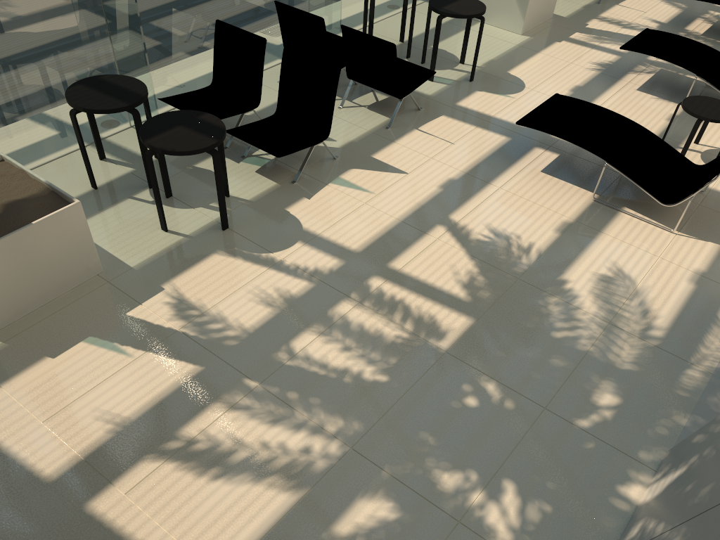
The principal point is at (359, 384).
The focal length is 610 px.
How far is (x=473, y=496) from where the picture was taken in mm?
3767

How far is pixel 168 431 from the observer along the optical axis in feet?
13.0

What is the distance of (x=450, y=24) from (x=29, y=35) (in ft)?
19.6

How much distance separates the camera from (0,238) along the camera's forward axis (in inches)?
162

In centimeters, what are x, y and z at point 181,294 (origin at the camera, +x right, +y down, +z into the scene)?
(-140, -70, 480)

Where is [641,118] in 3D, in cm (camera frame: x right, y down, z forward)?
(334, -315, 727)

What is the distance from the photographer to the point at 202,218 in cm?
548

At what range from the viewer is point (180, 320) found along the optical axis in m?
4.61

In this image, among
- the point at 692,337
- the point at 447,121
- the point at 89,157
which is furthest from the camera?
the point at 447,121

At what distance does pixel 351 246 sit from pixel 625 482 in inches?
115

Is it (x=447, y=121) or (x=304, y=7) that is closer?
(x=447, y=121)

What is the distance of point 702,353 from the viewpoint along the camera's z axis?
4.71m

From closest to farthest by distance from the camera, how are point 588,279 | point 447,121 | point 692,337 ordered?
point 692,337, point 588,279, point 447,121

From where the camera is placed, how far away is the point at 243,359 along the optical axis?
4395 millimetres

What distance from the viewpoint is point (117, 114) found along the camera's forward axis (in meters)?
6.25

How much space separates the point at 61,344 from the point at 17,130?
2.51m

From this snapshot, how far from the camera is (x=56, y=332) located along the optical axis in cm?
446

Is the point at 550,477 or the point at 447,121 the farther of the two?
the point at 447,121

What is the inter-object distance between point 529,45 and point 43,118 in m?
6.43

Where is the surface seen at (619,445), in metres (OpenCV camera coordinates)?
(1.73, 0.41, 4.09)

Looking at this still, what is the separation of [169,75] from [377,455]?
502 cm

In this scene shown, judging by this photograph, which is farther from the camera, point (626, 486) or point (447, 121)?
point (447, 121)

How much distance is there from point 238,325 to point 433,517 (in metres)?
2.07
